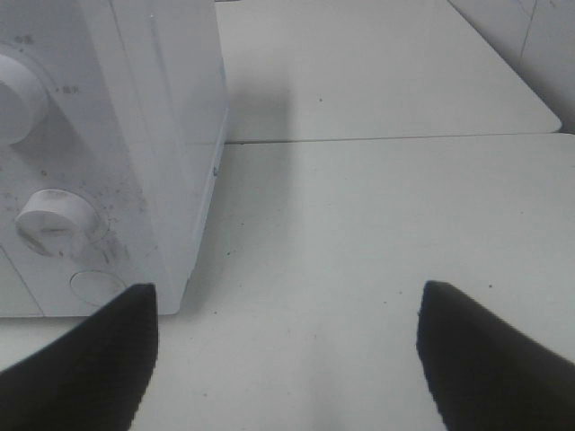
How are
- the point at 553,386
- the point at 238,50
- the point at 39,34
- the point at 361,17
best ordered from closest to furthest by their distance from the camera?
the point at 553,386
the point at 39,34
the point at 238,50
the point at 361,17

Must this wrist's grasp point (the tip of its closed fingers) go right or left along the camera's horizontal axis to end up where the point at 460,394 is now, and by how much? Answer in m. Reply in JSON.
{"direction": "right", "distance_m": 0.037}

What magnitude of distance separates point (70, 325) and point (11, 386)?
0.928 feet

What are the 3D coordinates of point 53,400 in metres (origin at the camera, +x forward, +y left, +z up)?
(0.068, 0.035, -0.030)

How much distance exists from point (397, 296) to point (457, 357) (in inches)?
9.61

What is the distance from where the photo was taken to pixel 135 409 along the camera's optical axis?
0.346ft

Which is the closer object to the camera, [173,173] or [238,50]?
[173,173]

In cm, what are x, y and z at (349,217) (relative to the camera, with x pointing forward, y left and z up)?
(41.1, -5.7, -1.8)

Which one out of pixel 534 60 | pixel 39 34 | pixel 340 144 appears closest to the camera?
pixel 39 34

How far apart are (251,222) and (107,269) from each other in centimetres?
15.4

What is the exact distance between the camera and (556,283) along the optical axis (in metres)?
0.342

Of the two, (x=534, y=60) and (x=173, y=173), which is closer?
(x=173, y=173)

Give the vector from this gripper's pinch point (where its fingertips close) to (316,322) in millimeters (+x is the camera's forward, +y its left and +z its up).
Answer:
(198, -21, -57)

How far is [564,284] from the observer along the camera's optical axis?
0.341 meters

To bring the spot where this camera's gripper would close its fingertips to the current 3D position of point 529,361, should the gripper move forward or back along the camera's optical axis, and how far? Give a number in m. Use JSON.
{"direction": "back", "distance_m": 0.041}

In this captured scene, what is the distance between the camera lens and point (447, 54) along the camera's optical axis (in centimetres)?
71.4

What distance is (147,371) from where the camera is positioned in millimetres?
112

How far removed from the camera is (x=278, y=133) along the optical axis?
21.08 inches

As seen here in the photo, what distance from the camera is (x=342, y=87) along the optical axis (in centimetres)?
63.0

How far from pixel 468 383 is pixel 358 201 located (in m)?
0.339

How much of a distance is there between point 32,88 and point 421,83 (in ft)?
1.764

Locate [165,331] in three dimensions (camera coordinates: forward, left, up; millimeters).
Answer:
(317, 85, -94)

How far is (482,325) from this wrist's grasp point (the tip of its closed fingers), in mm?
49

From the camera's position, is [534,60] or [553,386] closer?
[553,386]

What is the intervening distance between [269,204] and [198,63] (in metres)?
0.143

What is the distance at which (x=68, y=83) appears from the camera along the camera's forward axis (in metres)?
0.203

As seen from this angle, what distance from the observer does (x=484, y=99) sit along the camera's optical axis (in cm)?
58.7
